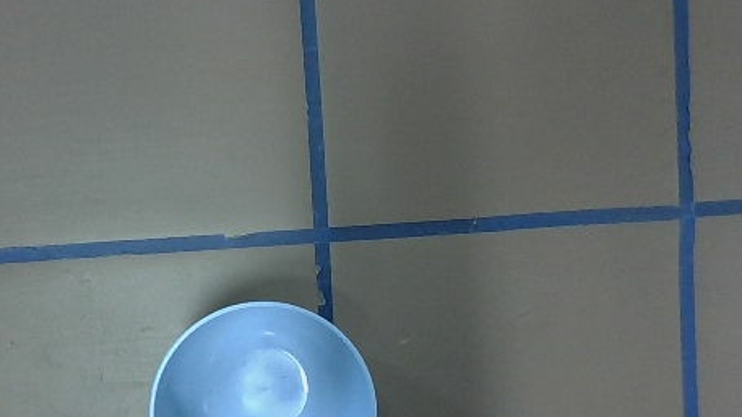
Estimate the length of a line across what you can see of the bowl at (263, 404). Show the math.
Actual size ≈ 13.8 cm
Edge pixels: (150, 413), (375, 413)
Size in the image = 375 - 150 = 225 px
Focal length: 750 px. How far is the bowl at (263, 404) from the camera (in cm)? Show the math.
Depth = focal length × actual size / size in the image = 750 × 13.8 / 225 = 46.0 cm
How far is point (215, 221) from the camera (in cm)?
50.1
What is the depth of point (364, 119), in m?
0.50
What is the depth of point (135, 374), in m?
0.51
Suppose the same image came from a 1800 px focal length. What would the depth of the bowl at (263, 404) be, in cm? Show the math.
Depth = focal length × actual size / size in the image = 1800 × 13.8 / 225 = 110.4 cm
